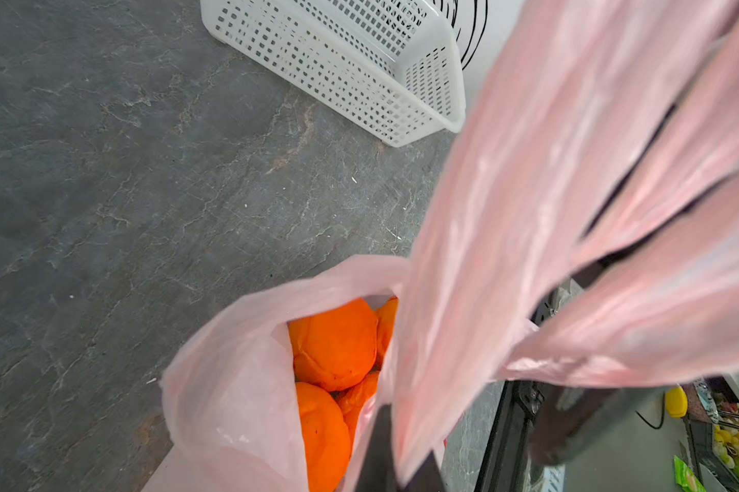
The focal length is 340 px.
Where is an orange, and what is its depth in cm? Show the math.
Position in the image: (323, 427)
Endpoints: (304, 445), (350, 439)
Size in the image = √((350 − 304)² + (445 − 439)²) = 46 px
True size ≈ 3.1 cm
Distance from the camera = focal length × true size ÷ size in the image = 340 × 3.1 ÷ 46 = 22.9 cm
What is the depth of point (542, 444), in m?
0.099
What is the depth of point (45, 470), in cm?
18.8
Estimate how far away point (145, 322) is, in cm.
24.3
